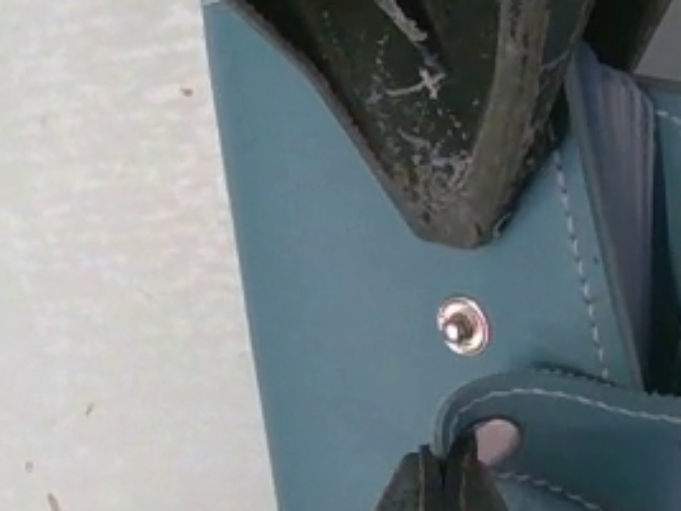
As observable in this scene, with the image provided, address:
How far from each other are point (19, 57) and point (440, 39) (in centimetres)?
10.6

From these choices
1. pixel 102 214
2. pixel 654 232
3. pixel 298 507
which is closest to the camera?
pixel 654 232

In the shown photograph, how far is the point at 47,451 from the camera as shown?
0.728 ft

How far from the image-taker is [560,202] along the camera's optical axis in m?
0.132

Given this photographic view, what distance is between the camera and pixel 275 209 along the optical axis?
0.155 m

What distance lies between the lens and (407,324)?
0.152 meters

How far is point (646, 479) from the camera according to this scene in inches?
5.47

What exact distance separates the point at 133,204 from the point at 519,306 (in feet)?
0.272

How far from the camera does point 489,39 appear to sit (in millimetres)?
107

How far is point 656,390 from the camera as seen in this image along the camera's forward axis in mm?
144

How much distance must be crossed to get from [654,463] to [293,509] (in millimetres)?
62

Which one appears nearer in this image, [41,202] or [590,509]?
[590,509]

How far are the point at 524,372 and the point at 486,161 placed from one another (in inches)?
1.29

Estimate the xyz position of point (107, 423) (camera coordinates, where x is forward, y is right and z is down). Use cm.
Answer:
(21.5, -4.4, 3.3)

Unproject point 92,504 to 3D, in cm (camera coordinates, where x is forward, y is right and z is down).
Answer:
(22.3, -4.9, 5.0)

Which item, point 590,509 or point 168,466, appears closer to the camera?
point 590,509

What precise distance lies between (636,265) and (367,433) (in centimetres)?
4.9

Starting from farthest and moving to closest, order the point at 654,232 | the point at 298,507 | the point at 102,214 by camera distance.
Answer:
the point at 102,214 > the point at 298,507 > the point at 654,232

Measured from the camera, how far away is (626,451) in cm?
13.9

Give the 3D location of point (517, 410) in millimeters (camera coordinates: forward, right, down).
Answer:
(141, 23, 20)

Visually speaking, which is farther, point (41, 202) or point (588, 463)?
point (41, 202)

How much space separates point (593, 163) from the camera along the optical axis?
0.423 feet

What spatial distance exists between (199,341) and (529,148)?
0.096 meters
